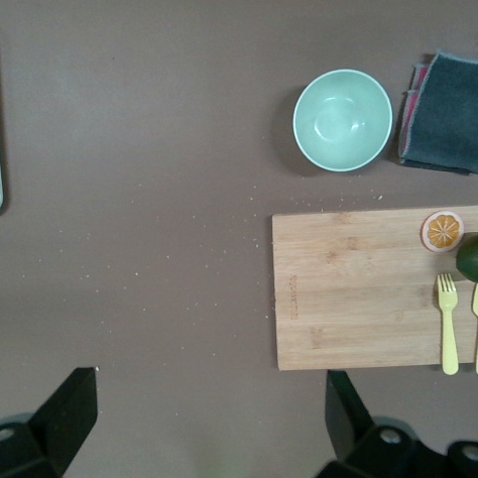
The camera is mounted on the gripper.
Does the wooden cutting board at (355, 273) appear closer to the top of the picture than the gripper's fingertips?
yes

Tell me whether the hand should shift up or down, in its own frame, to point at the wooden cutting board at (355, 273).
down

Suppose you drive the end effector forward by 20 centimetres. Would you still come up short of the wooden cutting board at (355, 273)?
yes

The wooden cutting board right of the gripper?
yes

